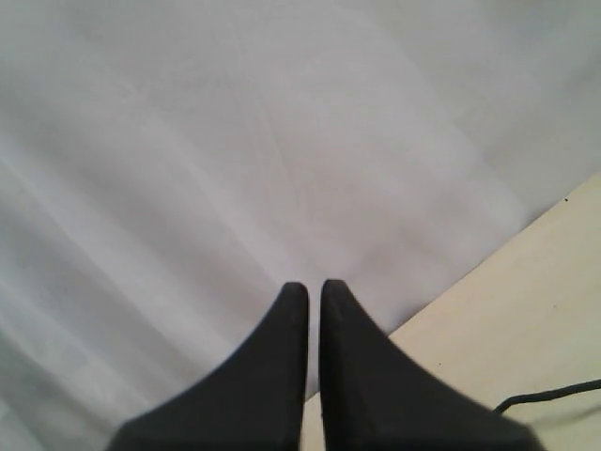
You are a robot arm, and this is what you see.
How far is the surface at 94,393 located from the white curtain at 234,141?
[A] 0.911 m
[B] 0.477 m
[B] 0.477 m
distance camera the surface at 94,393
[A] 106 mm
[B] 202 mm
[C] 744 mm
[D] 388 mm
[C] 744 mm
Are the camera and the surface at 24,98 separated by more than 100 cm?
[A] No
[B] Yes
[A] No
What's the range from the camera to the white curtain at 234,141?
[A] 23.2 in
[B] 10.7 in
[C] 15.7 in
[A] 23.2 in
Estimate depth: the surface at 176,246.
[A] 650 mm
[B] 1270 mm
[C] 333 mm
[A] 650 mm
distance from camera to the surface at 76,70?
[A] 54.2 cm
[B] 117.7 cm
[A] 54.2 cm
